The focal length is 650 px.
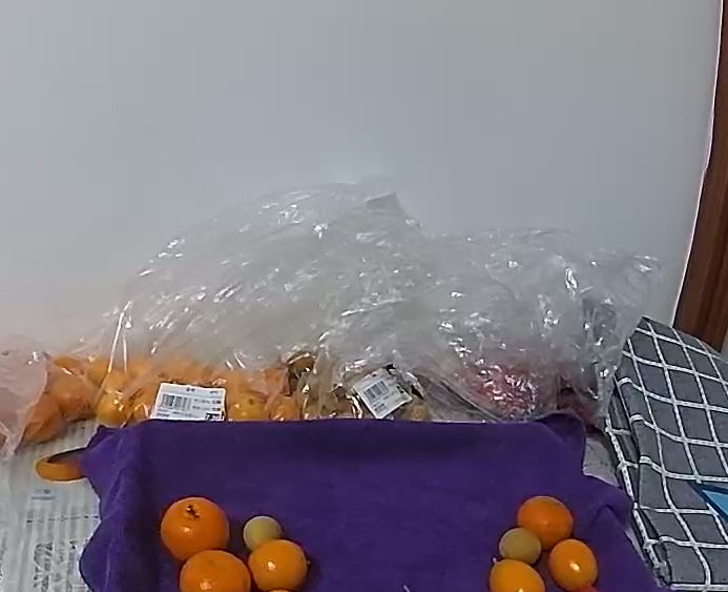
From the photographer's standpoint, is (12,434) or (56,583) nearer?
(56,583)

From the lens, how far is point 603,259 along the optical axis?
61.3 centimetres

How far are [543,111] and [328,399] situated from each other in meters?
0.38

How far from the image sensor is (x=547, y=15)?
615 millimetres

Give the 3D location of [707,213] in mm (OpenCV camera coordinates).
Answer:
(440, -126, 746)

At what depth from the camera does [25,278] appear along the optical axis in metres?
0.53

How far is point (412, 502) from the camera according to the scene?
1.465ft

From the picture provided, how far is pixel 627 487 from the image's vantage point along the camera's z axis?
470 mm

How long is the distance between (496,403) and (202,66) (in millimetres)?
386

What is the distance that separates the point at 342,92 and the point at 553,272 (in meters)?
0.24

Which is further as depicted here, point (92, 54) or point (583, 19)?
point (583, 19)

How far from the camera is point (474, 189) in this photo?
2.142 ft

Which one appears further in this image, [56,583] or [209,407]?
[209,407]

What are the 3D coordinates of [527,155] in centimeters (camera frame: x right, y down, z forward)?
(17.4, -15.3, 66.1)

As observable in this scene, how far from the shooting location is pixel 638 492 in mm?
463

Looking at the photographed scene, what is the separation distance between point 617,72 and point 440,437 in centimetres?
46.5

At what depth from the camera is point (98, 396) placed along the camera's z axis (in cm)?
49.3
